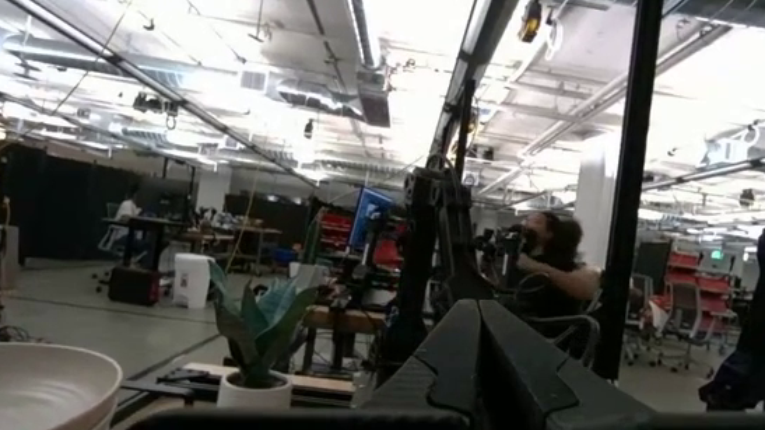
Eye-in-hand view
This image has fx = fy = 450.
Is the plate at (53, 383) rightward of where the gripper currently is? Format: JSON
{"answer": false}
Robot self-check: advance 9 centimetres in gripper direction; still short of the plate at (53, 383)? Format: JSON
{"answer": true}
